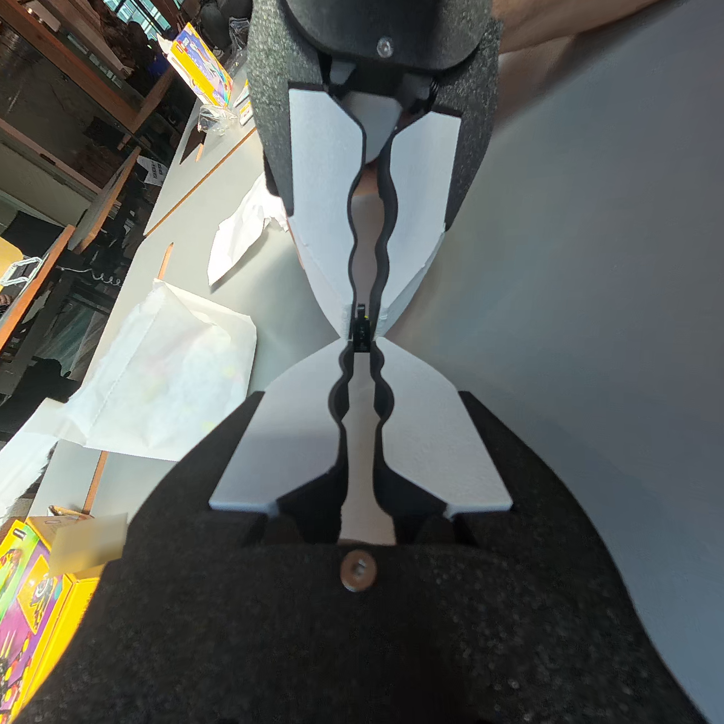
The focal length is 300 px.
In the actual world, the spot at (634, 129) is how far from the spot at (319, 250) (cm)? 17.4 centimetres or so.
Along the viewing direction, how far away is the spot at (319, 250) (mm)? The camera is 123 millimetres from the spot at (319, 250).
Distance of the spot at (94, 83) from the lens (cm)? Approximately 348.6 centimetres.
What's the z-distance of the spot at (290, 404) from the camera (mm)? That's 90 millimetres.
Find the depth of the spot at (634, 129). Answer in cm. 15.3 centimetres or so.
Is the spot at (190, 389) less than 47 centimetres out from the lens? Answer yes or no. yes
